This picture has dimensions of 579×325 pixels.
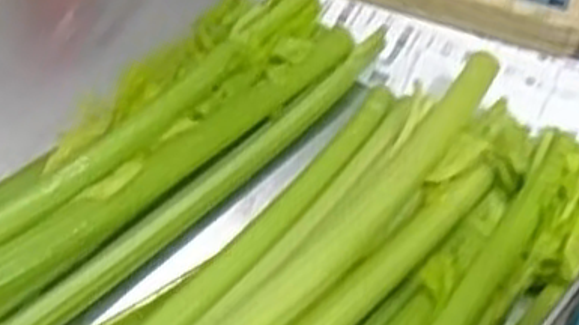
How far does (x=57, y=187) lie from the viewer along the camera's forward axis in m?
0.566

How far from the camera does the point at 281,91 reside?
628mm

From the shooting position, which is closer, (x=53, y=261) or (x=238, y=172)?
(x=53, y=261)

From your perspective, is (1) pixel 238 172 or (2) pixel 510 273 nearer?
(2) pixel 510 273

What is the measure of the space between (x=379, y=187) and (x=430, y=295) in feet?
0.218

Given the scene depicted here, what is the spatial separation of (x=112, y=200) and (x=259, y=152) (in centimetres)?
9.6

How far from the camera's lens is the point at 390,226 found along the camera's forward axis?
57.6cm

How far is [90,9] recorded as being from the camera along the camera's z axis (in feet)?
2.876

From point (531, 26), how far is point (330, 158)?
17.0cm

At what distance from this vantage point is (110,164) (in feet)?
1.907

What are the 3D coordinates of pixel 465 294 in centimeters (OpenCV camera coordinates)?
(9.0, 6.7, 54.6)

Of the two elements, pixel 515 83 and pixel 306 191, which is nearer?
pixel 306 191

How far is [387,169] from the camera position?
1.913 feet

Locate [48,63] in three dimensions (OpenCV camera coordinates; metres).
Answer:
(-0.199, -0.082, 0.875)

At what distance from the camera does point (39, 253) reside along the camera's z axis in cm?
55.5

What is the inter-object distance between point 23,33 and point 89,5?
0.062m

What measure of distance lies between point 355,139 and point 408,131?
0.031m

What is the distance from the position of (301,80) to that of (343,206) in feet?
0.322

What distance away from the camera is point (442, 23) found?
0.679 meters

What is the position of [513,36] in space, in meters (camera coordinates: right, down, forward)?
(0.141, -0.079, 0.678)

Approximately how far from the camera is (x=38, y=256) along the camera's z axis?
555mm
